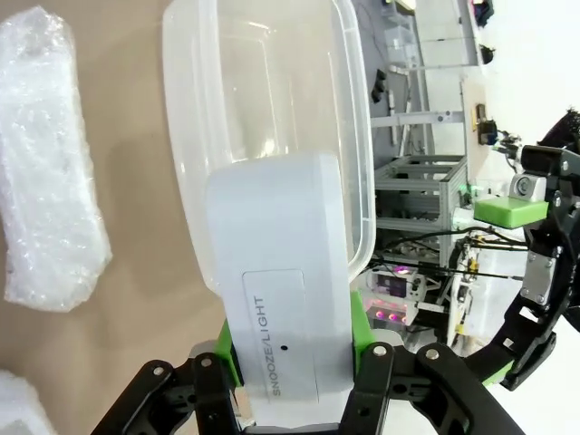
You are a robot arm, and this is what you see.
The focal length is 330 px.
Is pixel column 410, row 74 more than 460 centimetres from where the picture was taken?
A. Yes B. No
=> B.
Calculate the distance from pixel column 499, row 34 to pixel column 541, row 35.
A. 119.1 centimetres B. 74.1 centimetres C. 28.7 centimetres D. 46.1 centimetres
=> D.
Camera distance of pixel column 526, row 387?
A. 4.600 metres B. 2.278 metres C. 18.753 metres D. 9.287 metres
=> B.
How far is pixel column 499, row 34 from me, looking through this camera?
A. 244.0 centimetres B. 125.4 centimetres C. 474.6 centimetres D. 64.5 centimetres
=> A.
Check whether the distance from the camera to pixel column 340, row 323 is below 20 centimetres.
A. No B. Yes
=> B.
